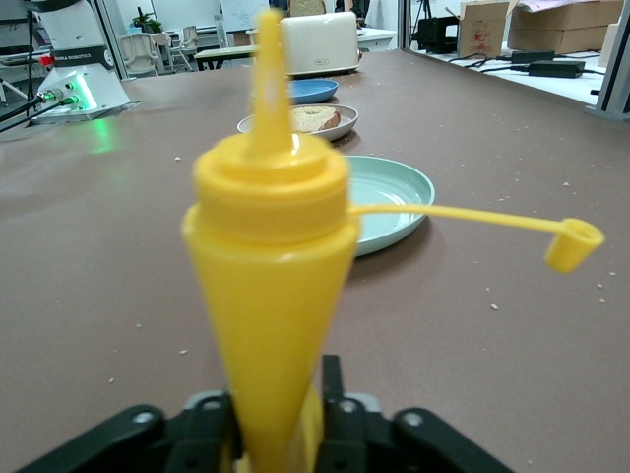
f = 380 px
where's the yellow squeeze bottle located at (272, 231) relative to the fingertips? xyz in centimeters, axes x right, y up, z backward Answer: (0.3, 6.1, 9.5)
